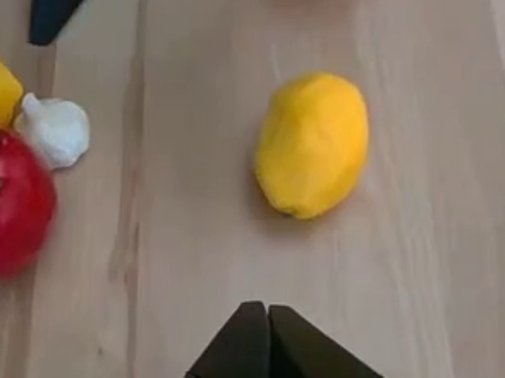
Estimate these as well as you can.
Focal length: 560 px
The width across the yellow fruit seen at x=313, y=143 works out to 0.046 metres.
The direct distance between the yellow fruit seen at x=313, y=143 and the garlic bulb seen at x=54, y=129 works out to 0.118 metres.
